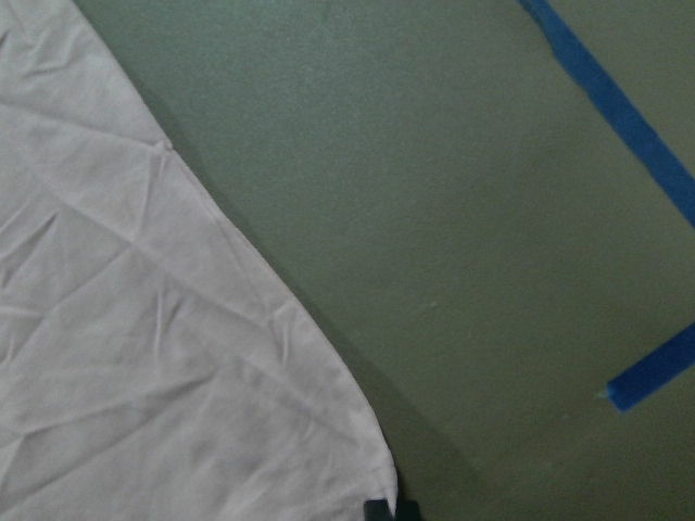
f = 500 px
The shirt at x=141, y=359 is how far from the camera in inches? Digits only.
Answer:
6.8
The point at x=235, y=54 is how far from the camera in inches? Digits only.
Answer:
7.2
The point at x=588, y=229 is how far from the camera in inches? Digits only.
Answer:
6.5
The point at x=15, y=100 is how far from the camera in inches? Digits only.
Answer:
7.4
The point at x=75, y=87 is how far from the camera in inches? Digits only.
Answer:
7.3
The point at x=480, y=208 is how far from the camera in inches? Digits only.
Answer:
6.6
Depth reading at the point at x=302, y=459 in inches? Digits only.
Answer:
6.4
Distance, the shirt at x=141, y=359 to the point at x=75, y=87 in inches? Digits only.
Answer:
4.1
